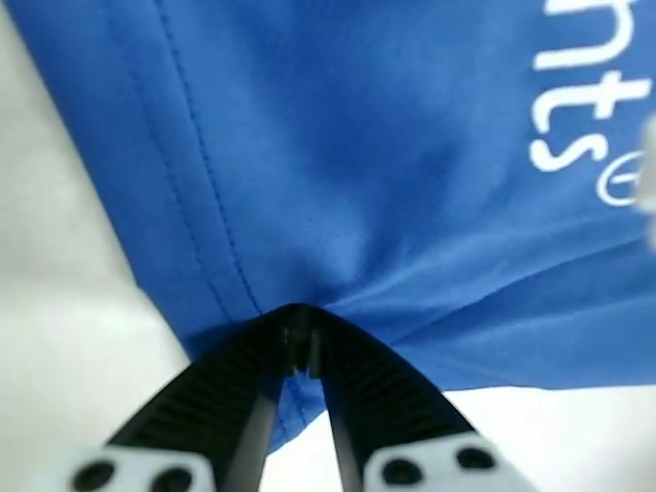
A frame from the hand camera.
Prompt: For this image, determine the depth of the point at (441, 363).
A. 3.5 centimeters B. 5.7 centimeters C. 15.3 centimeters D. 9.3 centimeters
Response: C.

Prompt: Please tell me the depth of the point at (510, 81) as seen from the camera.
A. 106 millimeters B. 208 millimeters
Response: A.

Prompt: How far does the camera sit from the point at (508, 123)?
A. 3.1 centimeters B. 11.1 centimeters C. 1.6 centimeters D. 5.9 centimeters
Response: B.

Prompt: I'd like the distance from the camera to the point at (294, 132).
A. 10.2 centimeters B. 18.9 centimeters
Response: A.

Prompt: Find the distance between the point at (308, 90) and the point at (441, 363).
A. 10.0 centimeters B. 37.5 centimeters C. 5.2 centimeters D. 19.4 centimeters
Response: A.

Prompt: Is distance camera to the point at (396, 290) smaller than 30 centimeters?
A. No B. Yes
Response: B.

